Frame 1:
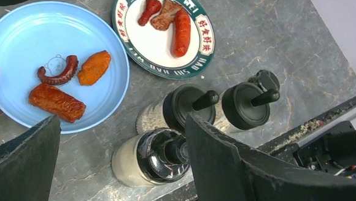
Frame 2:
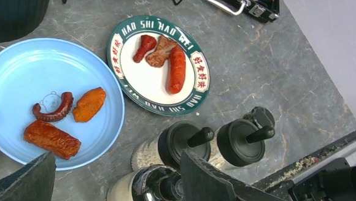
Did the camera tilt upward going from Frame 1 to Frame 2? yes
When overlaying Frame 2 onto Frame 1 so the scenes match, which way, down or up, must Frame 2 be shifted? up
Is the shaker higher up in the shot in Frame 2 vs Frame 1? no
